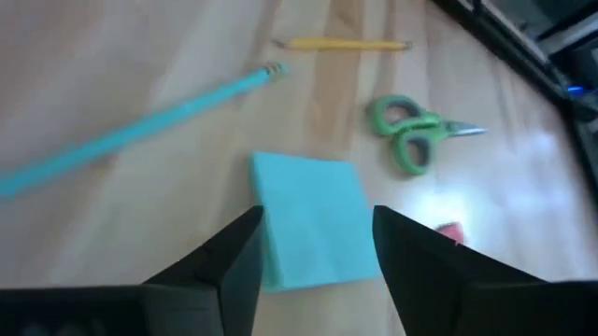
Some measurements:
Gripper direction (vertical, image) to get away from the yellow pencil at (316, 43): down.
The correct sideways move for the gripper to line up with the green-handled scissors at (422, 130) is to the right.
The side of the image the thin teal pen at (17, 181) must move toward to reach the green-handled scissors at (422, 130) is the right.
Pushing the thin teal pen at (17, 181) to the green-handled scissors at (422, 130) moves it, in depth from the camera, farther
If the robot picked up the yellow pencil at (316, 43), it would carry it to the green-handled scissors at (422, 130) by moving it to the right in the frame.
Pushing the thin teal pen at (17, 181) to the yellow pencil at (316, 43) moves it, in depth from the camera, farther
